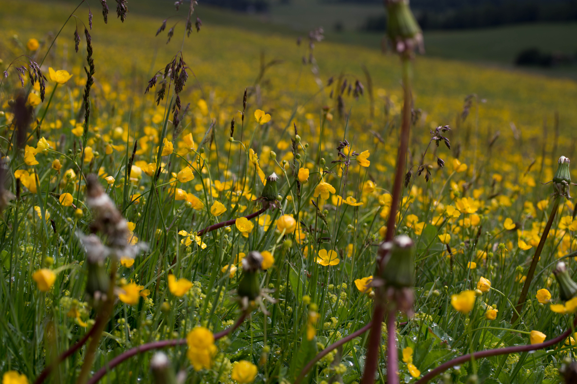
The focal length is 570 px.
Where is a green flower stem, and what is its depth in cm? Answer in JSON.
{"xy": [535, 261], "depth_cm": 37.4}
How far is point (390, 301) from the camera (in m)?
0.216
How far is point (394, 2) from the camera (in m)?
0.207
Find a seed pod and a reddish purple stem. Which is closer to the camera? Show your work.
Seed pod: pixel (400, 263), depth ≈ 20.8 cm
Reddish purple stem: pixel (229, 222), depth ≈ 33.5 cm
Compare the depths: 20.8 < 33.5
Answer: seed pod
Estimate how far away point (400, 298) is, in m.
0.210
